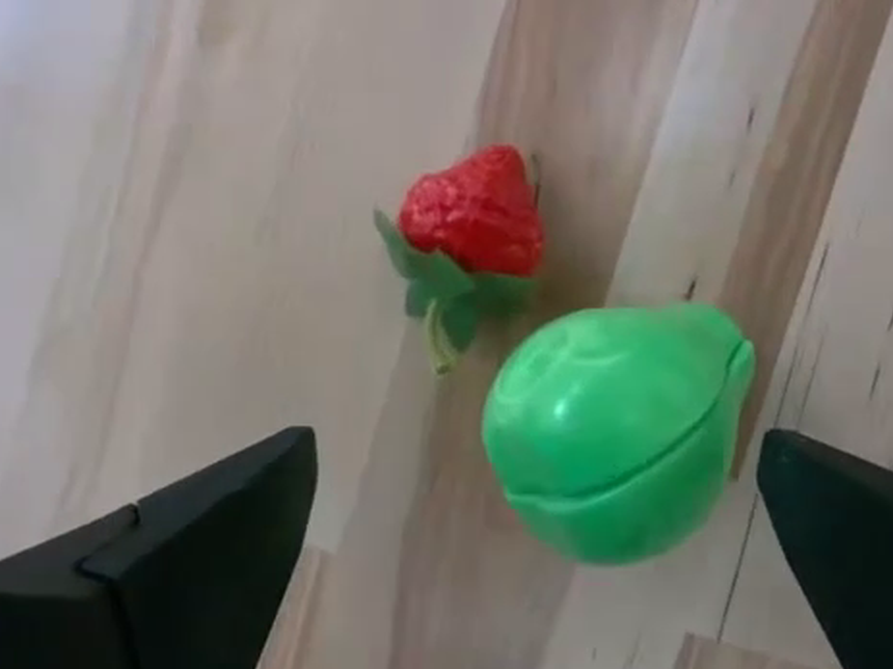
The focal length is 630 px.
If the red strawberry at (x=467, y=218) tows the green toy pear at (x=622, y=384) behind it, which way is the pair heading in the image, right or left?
left
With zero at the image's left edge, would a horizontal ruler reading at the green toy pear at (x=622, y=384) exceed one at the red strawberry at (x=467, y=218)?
yes
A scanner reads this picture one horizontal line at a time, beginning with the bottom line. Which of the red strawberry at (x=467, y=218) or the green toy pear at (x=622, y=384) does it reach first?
the green toy pear
